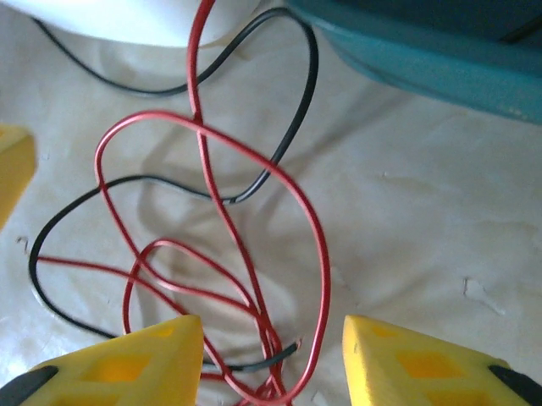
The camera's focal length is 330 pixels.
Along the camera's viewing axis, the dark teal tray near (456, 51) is 6.7 cm out.
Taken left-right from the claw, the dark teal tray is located 3.7 cm right.
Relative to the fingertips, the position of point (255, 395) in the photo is lower.
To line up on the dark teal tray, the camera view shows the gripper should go up.
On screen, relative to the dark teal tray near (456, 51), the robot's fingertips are lower.
